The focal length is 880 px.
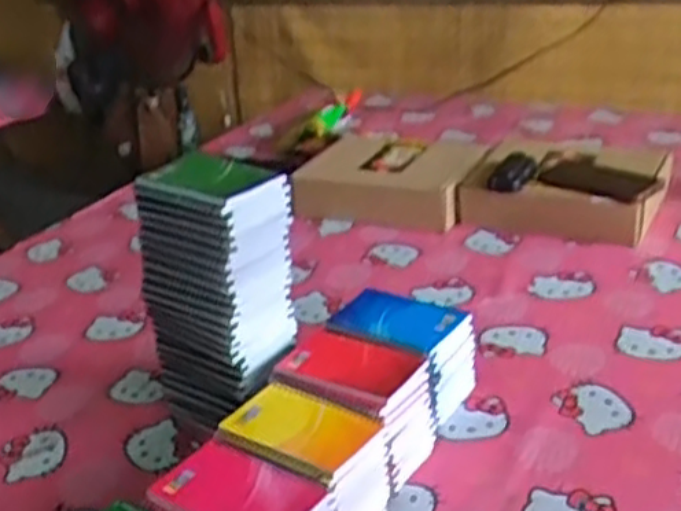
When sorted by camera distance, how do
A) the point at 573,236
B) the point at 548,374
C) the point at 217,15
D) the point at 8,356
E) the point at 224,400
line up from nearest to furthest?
the point at 224,400 → the point at 548,374 → the point at 8,356 → the point at 573,236 → the point at 217,15

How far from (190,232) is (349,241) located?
63.9 cm

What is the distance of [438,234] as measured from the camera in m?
1.435

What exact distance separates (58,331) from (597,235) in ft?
2.730

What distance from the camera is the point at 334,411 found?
0.807m

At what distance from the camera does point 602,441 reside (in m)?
0.919

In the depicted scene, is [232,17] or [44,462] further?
[232,17]

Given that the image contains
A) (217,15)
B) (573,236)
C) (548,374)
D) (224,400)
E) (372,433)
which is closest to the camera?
(372,433)

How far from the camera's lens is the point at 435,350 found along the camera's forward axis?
2.980ft

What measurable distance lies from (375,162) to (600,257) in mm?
405

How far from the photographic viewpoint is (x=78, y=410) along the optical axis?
1.037m

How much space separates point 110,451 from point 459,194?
68.4 centimetres

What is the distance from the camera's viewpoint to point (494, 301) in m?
1.199

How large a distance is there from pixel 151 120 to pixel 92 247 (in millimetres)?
1061

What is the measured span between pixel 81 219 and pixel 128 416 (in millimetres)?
642

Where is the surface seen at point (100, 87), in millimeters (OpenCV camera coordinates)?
(-711, -499, 2598)

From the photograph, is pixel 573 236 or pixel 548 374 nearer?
pixel 548 374

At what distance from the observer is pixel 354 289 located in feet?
4.151

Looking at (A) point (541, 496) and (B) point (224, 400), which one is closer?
(A) point (541, 496)

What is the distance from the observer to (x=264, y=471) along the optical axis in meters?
0.728

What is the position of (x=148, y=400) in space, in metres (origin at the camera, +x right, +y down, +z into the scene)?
(-0.224, 0.170, 1.028)

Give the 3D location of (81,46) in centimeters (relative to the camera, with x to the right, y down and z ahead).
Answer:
(-76.9, -62.2, 259.9)

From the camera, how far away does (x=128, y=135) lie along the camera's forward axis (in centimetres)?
263.7
